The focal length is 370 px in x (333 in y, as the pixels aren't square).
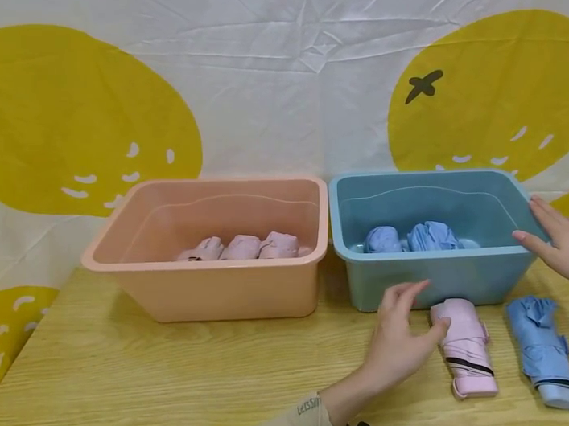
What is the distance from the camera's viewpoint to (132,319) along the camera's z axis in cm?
65.7

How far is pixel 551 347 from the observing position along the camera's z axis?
1.491 ft

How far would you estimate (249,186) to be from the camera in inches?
27.40

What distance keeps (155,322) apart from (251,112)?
0.40 metres

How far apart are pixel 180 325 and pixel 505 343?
521 millimetres

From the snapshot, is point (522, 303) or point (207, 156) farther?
point (207, 156)

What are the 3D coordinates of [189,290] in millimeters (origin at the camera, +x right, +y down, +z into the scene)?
(-144, 135, 609)

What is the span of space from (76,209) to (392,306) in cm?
57.0

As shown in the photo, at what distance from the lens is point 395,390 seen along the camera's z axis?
495 mm

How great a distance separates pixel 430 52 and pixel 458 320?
0.43 meters

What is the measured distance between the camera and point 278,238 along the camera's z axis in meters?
0.68

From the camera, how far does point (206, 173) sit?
2.200 feet

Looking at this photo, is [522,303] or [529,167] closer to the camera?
[522,303]

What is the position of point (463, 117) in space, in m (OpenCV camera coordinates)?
(0.280, -0.169, 0.559)

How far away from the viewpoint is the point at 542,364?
17.37 inches

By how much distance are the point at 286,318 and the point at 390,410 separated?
22.5 centimetres

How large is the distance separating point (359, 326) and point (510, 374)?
9.21 inches

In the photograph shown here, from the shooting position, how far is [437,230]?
2.110ft

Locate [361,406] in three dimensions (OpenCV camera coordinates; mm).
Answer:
(80, 231, 378)

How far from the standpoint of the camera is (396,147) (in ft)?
2.00

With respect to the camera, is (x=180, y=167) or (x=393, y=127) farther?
(x=180, y=167)
